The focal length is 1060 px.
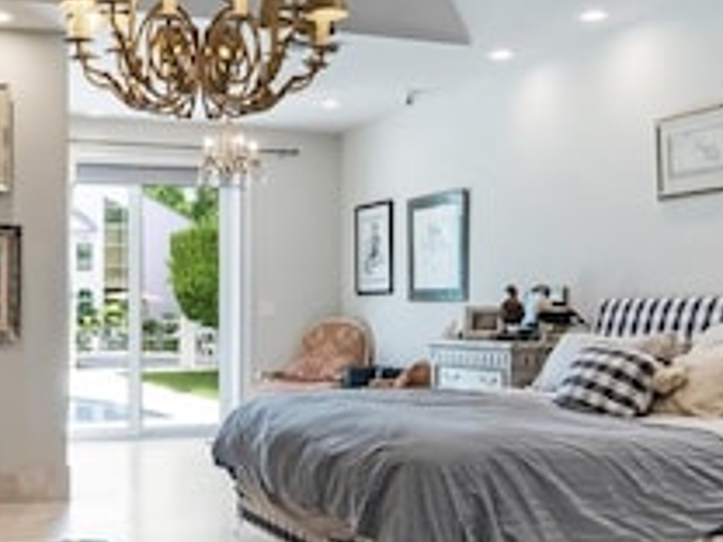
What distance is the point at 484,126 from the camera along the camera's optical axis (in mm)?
7140

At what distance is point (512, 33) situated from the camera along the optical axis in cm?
611

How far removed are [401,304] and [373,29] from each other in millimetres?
2873

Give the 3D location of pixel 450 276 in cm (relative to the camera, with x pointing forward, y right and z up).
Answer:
(747, 59, -4)

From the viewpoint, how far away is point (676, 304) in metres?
5.47

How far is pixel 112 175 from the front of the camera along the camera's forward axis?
27.5 ft

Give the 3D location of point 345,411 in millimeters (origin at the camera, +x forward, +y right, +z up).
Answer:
(4088, -74, -549)

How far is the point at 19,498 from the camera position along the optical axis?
5.60 meters

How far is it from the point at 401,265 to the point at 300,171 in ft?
4.57

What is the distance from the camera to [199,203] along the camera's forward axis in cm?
890

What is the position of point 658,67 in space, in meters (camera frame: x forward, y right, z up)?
(5.75, 1.52, 1.05)

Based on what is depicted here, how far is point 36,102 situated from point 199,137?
2893 mm

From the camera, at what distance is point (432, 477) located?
3.22m

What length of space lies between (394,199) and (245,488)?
13.2ft

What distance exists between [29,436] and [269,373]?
295 centimetres

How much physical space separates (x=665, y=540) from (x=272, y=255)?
5657 millimetres

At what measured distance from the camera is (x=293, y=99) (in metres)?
7.65

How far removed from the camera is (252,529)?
489 centimetres
